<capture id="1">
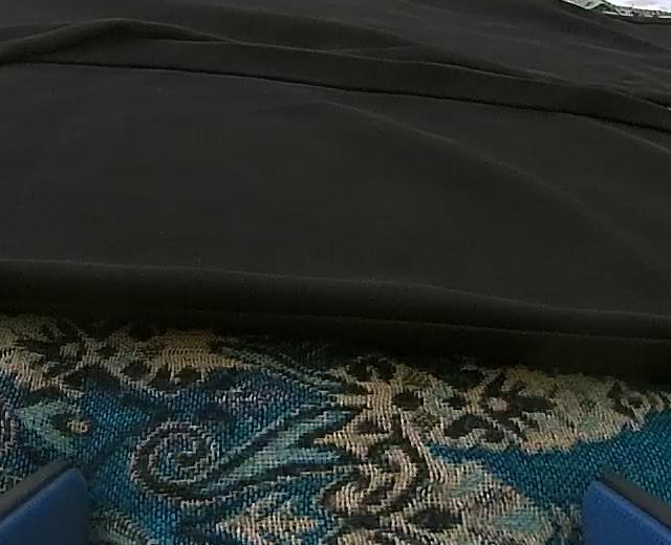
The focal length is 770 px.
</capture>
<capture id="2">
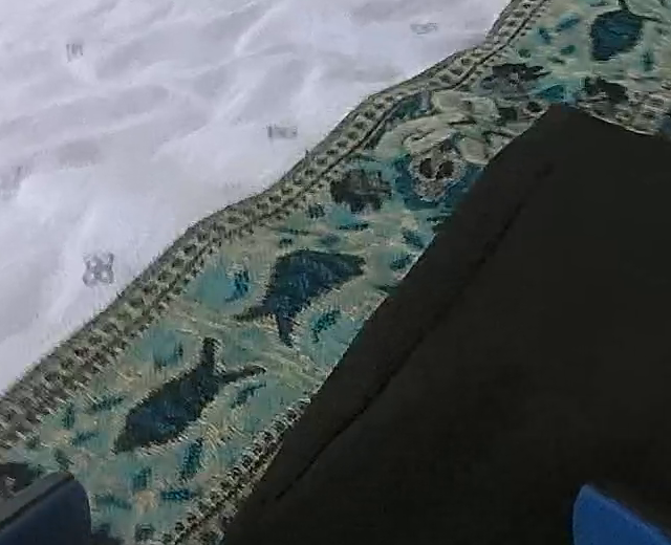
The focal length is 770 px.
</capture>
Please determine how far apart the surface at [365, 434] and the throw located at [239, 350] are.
~46 mm
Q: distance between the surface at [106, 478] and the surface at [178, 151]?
~128 mm
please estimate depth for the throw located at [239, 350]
~195 mm
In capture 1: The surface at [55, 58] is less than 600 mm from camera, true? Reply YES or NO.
YES
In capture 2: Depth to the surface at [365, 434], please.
~163 mm
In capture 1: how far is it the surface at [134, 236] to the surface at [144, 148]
~61 mm
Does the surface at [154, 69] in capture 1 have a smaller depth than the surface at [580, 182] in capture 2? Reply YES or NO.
NO
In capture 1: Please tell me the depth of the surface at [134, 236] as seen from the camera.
~218 mm
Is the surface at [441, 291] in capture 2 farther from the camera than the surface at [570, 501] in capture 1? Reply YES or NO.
YES
